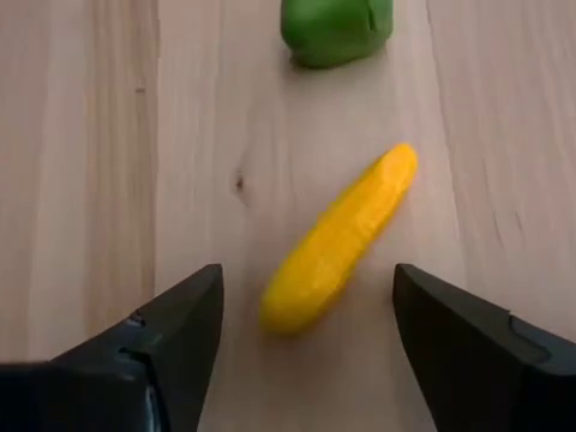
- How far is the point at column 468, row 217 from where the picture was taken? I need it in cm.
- It's roughly 11.7 cm from the lens.
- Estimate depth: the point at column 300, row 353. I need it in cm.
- Roughly 11.7 cm.
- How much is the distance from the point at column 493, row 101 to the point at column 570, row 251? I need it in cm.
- My estimate is 5.0 cm.
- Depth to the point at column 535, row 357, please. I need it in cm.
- Looks like 6.0 cm.
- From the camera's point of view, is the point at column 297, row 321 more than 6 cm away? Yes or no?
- yes
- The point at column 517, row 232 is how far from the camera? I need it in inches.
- The camera is 4.4 in from the point at column 517, row 232.
